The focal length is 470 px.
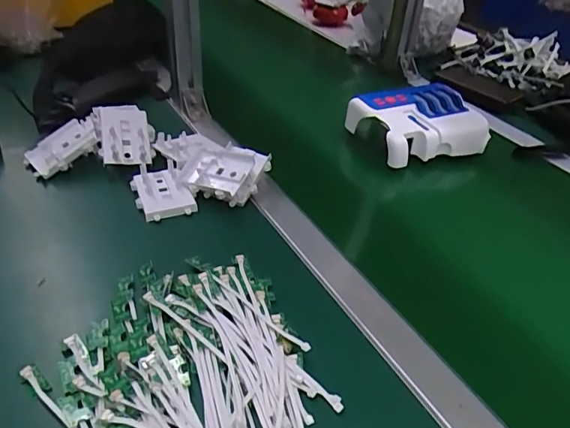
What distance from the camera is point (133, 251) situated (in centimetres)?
54.2

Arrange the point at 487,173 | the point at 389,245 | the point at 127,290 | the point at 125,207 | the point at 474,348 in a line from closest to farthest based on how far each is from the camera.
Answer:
1. the point at 127,290
2. the point at 125,207
3. the point at 487,173
4. the point at 389,245
5. the point at 474,348

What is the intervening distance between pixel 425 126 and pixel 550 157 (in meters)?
0.206

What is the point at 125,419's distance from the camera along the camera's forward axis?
0.352 metres

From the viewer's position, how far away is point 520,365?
3.026ft

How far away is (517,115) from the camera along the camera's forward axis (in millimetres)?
787

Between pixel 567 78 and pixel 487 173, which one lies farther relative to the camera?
pixel 567 78

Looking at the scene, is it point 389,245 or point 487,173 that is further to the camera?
point 389,245

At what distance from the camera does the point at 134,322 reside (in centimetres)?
42.5

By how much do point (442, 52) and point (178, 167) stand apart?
0.648m

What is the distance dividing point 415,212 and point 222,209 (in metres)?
0.325

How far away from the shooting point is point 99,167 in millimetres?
588

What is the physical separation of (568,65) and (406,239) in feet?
1.519

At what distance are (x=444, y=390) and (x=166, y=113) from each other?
1.876ft

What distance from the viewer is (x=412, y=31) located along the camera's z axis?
846 mm

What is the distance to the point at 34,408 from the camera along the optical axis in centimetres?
36.3

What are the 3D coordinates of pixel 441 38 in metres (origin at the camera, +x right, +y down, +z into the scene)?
(0.296, -0.331, 0.897)

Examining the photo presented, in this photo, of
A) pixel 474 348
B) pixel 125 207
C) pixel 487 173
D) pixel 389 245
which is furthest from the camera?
pixel 474 348

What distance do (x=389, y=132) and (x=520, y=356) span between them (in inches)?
22.69

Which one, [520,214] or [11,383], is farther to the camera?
[520,214]

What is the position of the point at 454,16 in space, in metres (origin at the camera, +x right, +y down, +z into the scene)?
(0.309, -0.358, 0.864)

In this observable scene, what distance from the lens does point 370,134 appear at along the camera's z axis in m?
0.675

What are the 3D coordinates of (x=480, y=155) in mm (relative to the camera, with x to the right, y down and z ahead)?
(281, -85, 682)
